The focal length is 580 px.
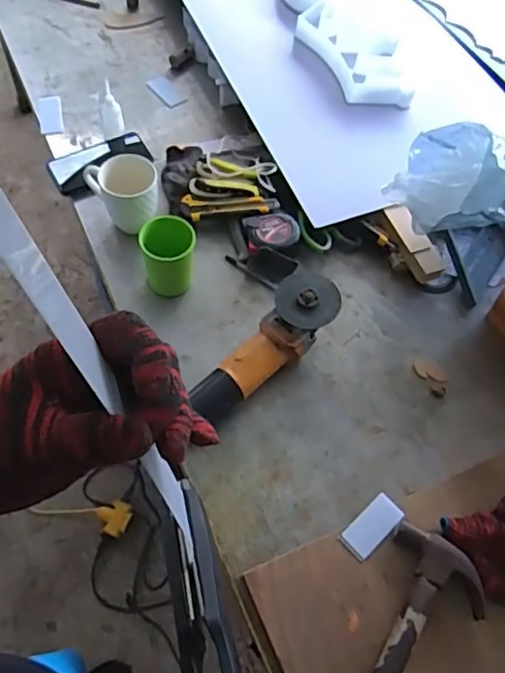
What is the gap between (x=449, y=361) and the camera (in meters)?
0.852

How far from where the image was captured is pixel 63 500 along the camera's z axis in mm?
1406

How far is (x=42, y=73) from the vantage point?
1.082m

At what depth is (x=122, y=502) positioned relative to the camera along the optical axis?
1.387m

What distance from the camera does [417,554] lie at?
68.3 centimetres

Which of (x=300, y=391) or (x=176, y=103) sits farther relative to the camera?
(x=176, y=103)

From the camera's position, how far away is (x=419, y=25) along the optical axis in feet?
3.665

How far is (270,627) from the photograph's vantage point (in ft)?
2.153

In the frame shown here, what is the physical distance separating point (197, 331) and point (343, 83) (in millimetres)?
556

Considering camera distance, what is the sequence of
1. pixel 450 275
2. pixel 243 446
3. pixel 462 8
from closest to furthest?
pixel 243 446
pixel 450 275
pixel 462 8

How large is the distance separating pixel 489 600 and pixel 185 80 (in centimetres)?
97.2

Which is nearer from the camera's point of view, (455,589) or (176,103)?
(455,589)

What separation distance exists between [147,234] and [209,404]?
0.825ft

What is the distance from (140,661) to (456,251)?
1.083m

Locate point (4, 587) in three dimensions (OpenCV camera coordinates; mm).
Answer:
(-555, 561, 1289)

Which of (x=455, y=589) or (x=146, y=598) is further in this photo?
(x=146, y=598)

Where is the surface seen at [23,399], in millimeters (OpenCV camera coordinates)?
(-114, 32, 287)

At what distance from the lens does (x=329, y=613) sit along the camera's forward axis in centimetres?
66.6

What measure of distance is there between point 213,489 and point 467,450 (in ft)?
1.129

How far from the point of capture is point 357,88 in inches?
40.25

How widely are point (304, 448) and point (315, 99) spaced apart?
2.227 ft

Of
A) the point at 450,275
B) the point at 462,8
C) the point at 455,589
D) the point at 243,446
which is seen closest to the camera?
the point at 455,589

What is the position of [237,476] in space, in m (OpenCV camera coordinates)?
(-0.020, 0.181, 0.753)
